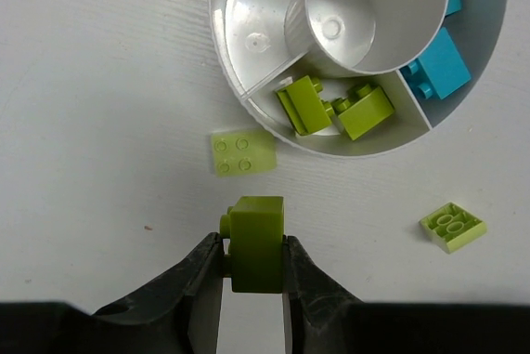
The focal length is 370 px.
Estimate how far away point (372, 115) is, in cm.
22.7
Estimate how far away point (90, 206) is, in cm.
30.1
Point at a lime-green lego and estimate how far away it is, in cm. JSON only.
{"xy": [452, 227], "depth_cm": 28.8}
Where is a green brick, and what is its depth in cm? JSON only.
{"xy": [252, 224], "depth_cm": 14.3}
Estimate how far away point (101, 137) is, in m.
0.28
